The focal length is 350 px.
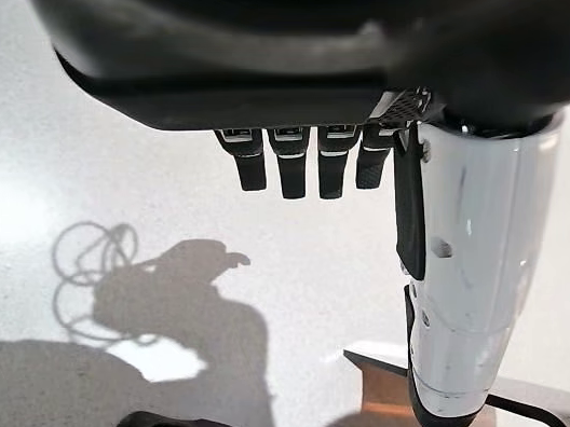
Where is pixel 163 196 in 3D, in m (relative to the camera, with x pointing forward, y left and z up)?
(0.584, 0.195, 0.027)

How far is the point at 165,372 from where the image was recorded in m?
0.493

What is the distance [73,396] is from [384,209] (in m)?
0.590

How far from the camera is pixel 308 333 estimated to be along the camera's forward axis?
57.1 centimetres

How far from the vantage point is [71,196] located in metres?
0.542

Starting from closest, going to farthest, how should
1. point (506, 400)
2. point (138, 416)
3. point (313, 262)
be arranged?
point (506, 400) < point (138, 416) < point (313, 262)

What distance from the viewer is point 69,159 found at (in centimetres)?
56.1

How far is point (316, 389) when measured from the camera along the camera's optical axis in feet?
1.768

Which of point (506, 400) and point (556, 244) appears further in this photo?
point (556, 244)

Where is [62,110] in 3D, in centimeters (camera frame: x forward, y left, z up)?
(58.6, 35.1, 16.3)

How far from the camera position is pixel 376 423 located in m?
0.537

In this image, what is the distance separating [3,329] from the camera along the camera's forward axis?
460mm

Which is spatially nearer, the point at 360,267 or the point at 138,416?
the point at 138,416

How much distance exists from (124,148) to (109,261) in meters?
0.189

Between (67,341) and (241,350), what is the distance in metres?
0.227

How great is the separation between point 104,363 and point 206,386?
137 mm

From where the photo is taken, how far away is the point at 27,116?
56.6 centimetres

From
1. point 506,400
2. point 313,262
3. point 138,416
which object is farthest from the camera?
point 313,262

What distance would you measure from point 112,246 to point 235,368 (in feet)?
0.834

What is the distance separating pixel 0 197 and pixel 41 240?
8.3 cm

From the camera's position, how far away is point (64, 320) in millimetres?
481

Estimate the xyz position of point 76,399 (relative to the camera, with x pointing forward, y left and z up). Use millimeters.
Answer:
(454, 260, -233)

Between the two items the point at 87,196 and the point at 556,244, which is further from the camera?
the point at 556,244
